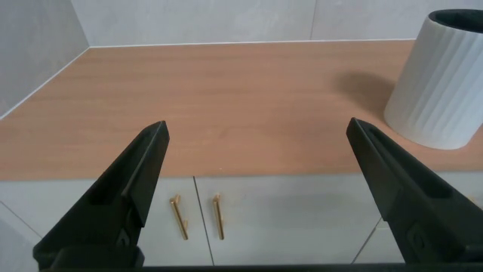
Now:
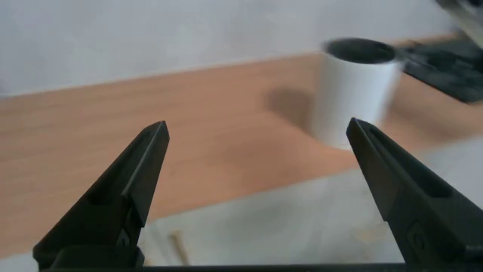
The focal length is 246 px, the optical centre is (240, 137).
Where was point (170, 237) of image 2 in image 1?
[212, 200]
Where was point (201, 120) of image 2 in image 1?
[261, 91]
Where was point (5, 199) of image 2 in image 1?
[73, 132]
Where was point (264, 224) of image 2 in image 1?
[311, 213]
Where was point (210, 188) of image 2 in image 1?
[261, 158]
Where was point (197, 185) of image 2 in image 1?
[247, 152]
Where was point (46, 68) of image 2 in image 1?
[125, 27]
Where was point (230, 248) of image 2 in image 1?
[268, 230]
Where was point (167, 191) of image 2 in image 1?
[215, 152]
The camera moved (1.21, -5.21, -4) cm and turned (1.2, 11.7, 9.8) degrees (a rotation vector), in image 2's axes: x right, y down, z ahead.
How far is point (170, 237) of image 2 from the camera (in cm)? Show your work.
Same point in image 1: (212, 200)
Lens distortion: small
With the camera's turn undone = (212, 200) rotated by (-1.2, -11.7, -9.8) degrees = (171, 217)
Disparity in y = 217 - 237 = -20 px
Pixels from centre = 217 - 137 = 80 px
Depth = (focal length * move down - pixels from centre * move ahead) / disparity = (246 * (-5.21) - 80 * (-4)) / (-20) = (-1281.66 - (-320)) / (-20) = -961.66 / (-20) = 48.1 cm
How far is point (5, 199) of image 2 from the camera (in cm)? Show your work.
Same point in image 1: (73, 132)
Lens distortion: small
With the camera's turn undone = (73, 132) rotated by (-1.2, -11.7, -9.8) degrees = (-11, 175)
Disparity in y = 175 - 199 = -24 px
Pixels from centre = 175 - 137 = 38 px
Depth = (focal length * move down - pixels from centre * move ahead) / disparity = (246 * (-5.21) - 38 * (-4)) / (-24) = (-1281.66 - (-152)) / (-24) = -1129.66 / (-24) = 47.1 cm
